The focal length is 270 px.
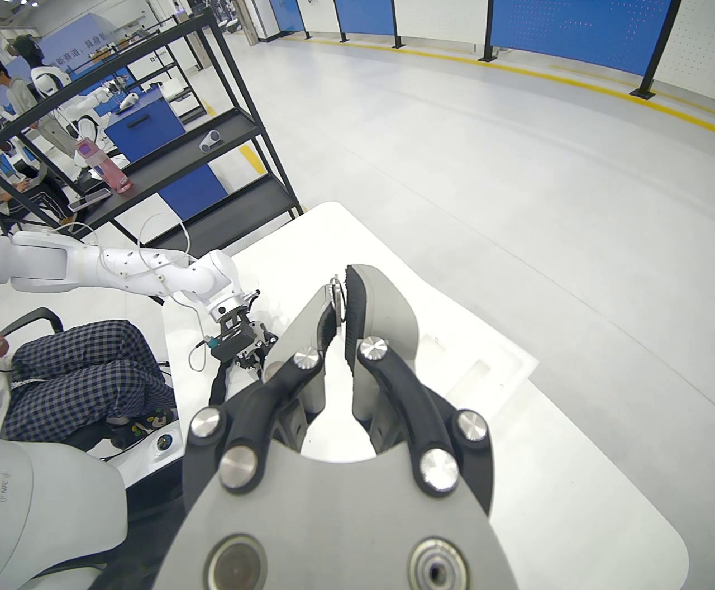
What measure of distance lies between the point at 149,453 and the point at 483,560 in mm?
1065

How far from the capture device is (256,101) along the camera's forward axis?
3196 mm

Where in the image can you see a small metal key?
(336, 294)

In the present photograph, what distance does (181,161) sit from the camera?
3.247 ft

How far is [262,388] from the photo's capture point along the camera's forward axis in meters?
0.077

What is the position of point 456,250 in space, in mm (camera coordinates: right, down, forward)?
(532, -160, 1316)

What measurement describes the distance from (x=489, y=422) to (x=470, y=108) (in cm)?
239.7

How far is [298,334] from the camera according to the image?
9.9 centimetres

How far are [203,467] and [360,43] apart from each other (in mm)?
4981

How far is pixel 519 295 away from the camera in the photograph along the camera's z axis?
1.119 metres

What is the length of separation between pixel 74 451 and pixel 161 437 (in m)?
0.414

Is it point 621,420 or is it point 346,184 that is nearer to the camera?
point 621,420

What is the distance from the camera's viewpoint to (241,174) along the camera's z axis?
2.130 m

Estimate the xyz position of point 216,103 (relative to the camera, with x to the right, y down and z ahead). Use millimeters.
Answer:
(-1710, -2312, 3330)

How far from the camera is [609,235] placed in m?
1.168

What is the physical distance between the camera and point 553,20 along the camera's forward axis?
6.142 feet

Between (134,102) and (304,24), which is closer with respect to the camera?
(134,102)

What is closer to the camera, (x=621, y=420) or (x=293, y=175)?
(x=621, y=420)
